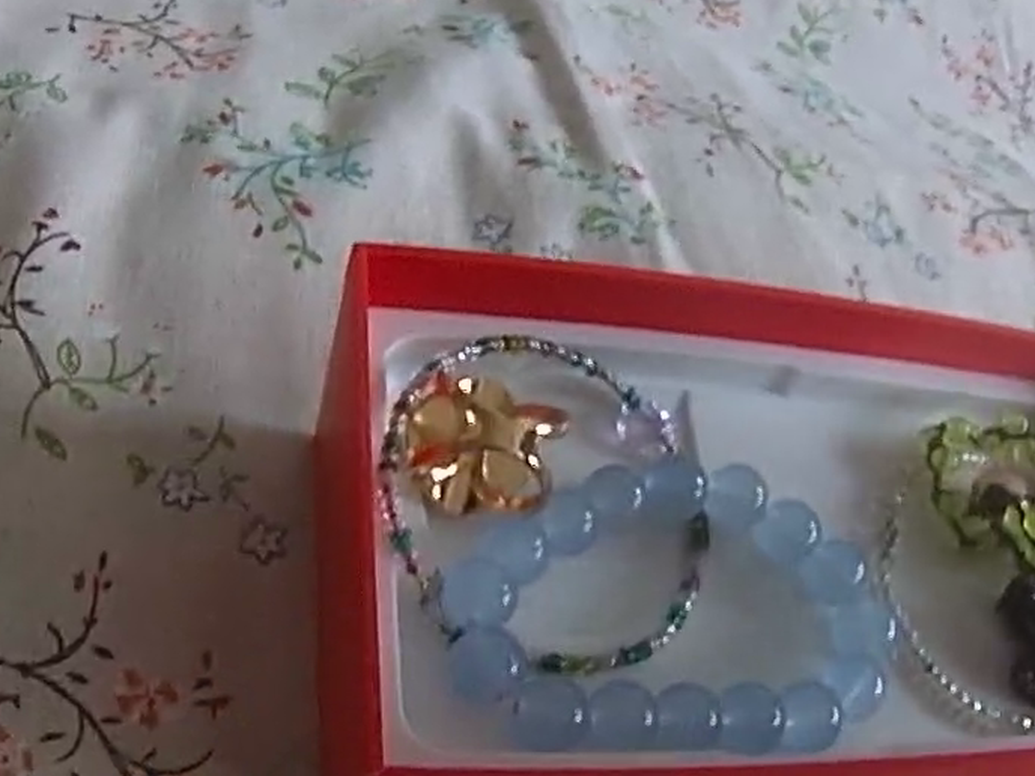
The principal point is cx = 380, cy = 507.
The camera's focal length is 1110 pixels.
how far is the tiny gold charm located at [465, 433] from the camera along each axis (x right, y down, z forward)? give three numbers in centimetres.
(1.2, -1.3, 18.2)
